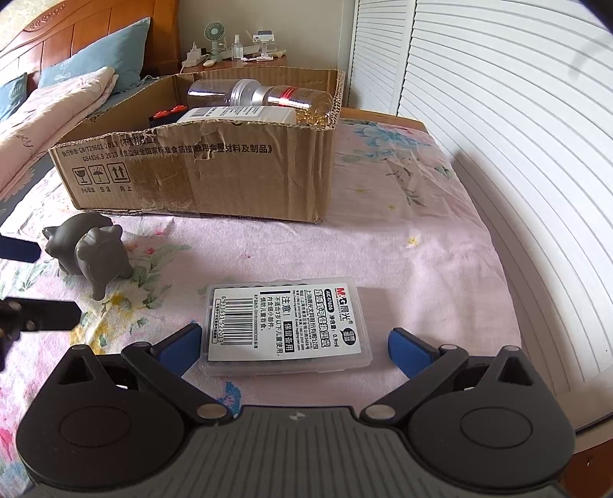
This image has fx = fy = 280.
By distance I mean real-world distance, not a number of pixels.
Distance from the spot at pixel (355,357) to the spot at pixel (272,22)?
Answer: 153.7cm
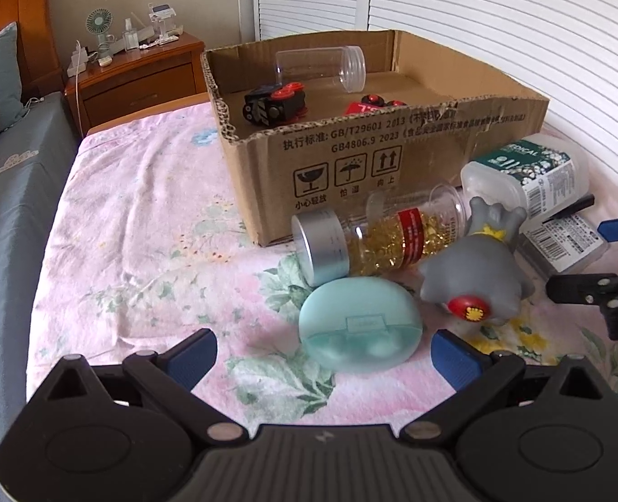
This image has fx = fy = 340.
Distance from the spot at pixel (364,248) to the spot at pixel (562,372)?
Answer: 11.1cm
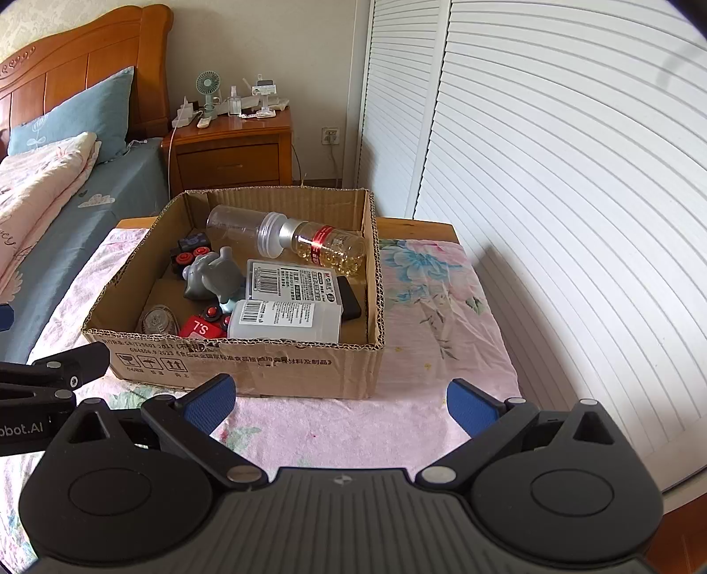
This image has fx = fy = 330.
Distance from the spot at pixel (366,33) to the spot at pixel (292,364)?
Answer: 145.2cm
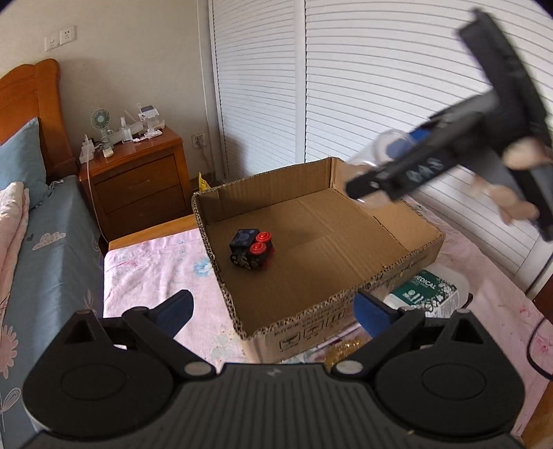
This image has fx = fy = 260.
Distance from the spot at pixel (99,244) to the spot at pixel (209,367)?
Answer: 109.4cm
